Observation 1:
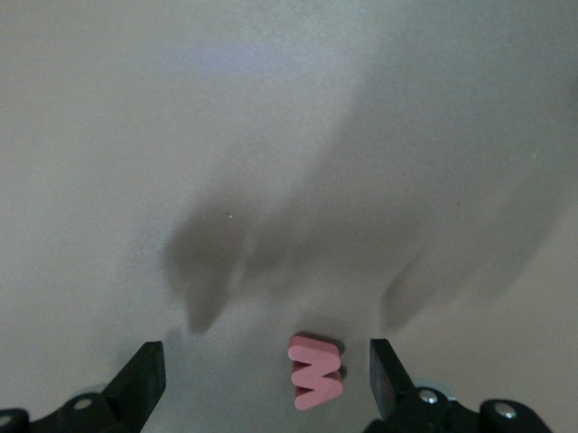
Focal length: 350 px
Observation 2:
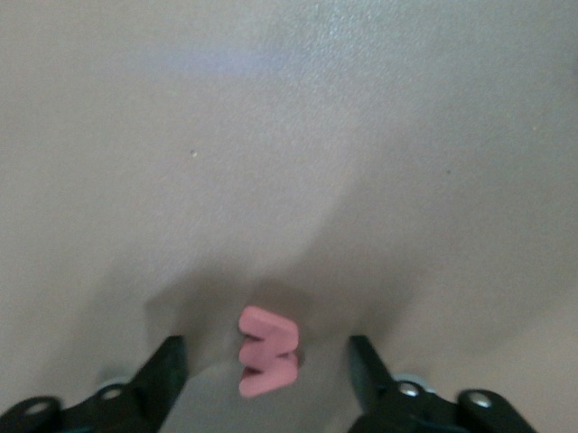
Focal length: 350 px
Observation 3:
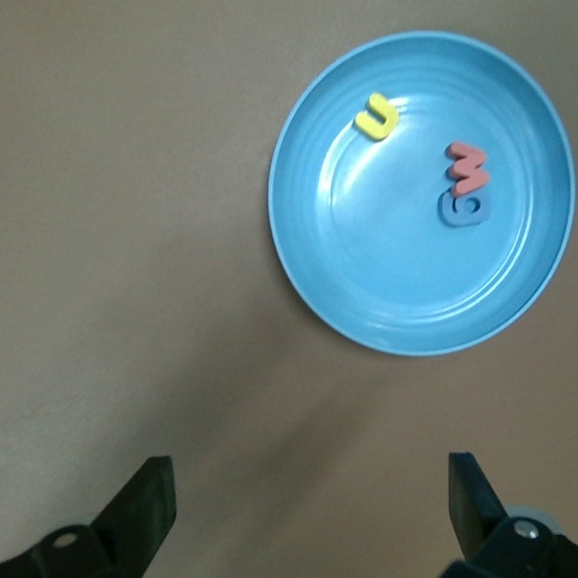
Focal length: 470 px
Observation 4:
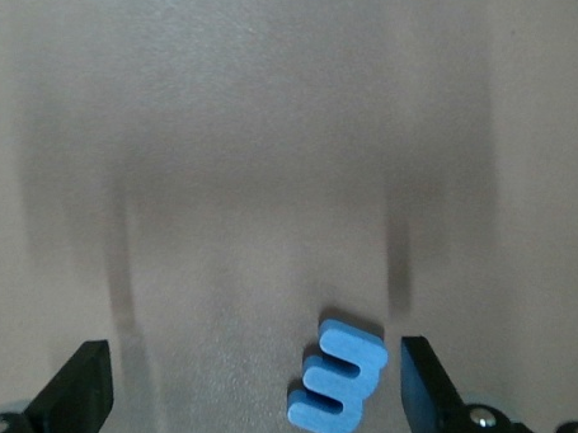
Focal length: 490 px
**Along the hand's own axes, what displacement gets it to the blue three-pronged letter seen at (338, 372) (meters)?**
Looks like 0.027 m right, 0.009 m down and 0.003 m back.

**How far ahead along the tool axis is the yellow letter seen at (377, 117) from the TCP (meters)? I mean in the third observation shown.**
0.151 m.

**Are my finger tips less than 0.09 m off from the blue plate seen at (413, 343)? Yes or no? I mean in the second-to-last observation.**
no

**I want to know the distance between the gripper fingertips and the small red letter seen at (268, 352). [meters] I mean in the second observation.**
That's about 0.027 m.

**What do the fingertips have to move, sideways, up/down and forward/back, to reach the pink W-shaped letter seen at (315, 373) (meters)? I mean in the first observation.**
The fingertips need to go 0.022 m right, 0.012 m down and 0.004 m back.

